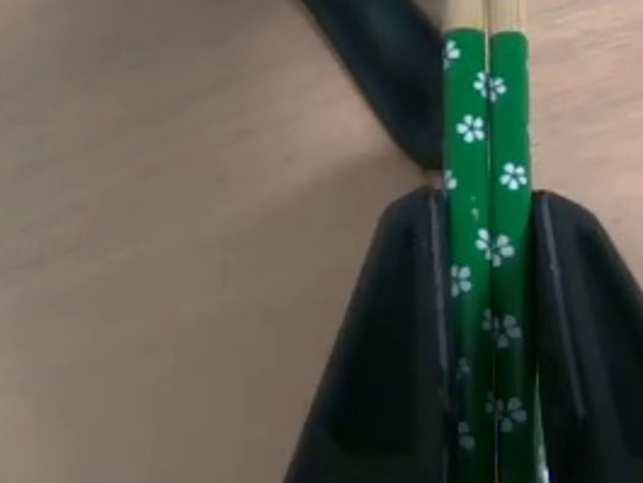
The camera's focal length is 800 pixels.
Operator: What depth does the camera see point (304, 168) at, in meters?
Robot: 0.180 m
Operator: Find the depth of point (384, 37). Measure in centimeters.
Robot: 16.7 cm
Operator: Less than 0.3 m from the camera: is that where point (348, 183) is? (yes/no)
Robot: yes
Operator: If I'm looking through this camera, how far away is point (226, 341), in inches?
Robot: 6.7 in
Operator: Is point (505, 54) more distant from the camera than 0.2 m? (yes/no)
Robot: no
